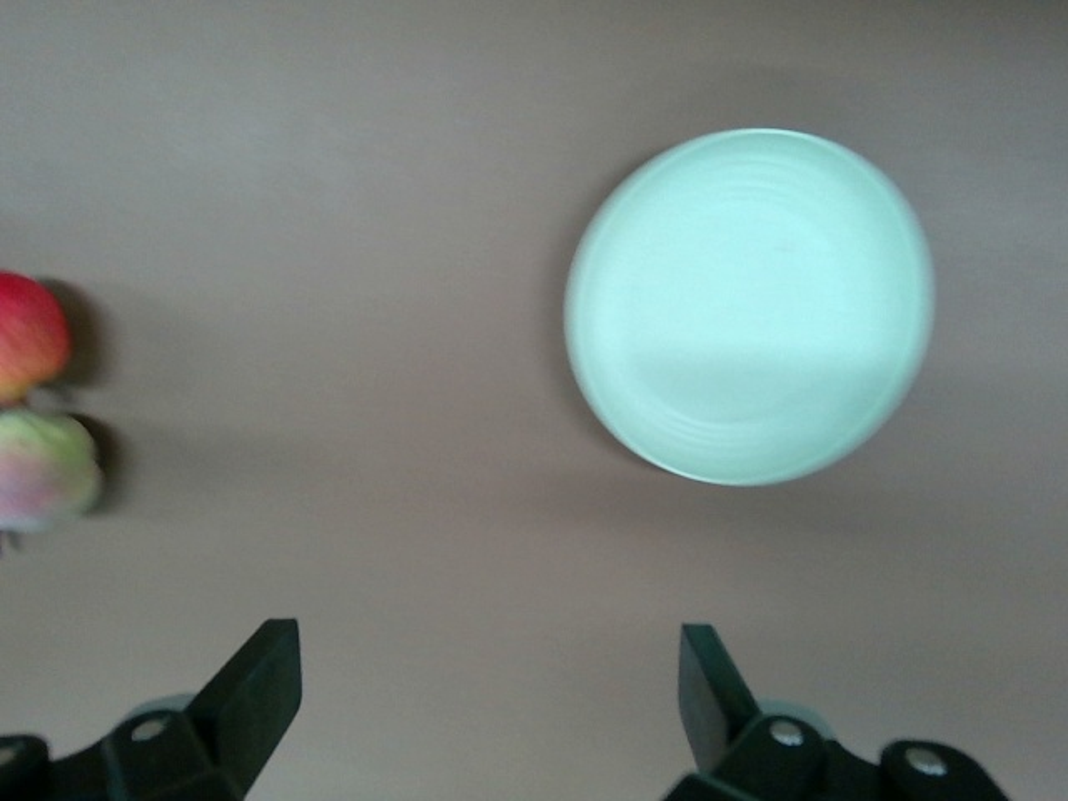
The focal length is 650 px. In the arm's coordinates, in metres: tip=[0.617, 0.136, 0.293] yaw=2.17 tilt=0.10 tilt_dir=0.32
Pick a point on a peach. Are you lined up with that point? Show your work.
Peach: pixel (44, 469)
Where the gripper would land: (529, 401)
Gap right in the picture ~ -0.318 m
Gap up in the picture ~ -0.033 m
Picture right, in the arm's axes = (cos(yaw), sin(yaw)) = (cos(2.17), sin(2.17)) = (-0.564, 0.826)
Picture up, in the arm's axes = (-sin(yaw), cos(yaw)) = (-0.826, -0.564)
Move = gap right * picture right + gap up * picture up = -0.318 * (-0.564, 0.826) + (-0.033) * (-0.826, -0.564) = (0.207, -0.244) m
Goal = tip + move = (0.617, 0.136) + (0.207, -0.244) = (0.824, -0.108) m
Length of the move = sqrt(0.207**2 + (-0.244)**2) = 0.320 m
Lined up (within 0.02 m)? 0.320 >= 0.02, so no
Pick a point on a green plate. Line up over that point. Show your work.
Green plate: pixel (751, 306)
Where the gripper would land: (529, 401)
Gap right in the picture ~ 0.148 m
Gap up in the picture ~ 0.065 m
Picture right, in the arm's axes = (cos(yaw), sin(yaw)) = (cos(2.17), sin(2.17)) = (-0.564, 0.826)
Picture up, in the arm's axes = (-sin(yaw), cos(yaw)) = (-0.826, -0.564)
Move = gap right * picture right + gap up * picture up = 0.148 * (-0.564, 0.826) + 0.065 * (-0.826, -0.564) = (-0.137, 0.086) m
Goal = tip + move = (0.617, 0.136) + (-0.137, 0.086) = (0.480, 0.222) m
Length of the move = sqrt((-0.137)**2 + 0.086**2) = 0.162 m
Lined up to begin with (within 0.02 m)? 0.162 >= 0.02, so no
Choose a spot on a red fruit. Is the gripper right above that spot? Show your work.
Red fruit: pixel (30, 334)
Where the gripper would land: (529, 401)
Gap right in the picture ~ -0.311 m
Gap up in the picture ~ 0.055 m
Picture right, in the arm's axes = (cos(yaw), sin(yaw)) = (cos(2.17), sin(2.17)) = (-0.564, 0.826)
Picture up, in the arm's axes = (-sin(yaw), cos(yaw)) = (-0.826, -0.564)
Move = gap right * picture right + gap up * picture up = -0.311 * (-0.564, 0.826) + 0.055 * (-0.826, -0.564) = (0.130, -0.288) m
Goal = tip + move = (0.617, 0.136) + (0.130, -0.288) = (0.747, -0.152) m
Length of the move = sqrt(0.130**2 + (-0.288)**2) = 0.316 m
Lined up (within 0.02 m)? 0.316 >= 0.02, so no
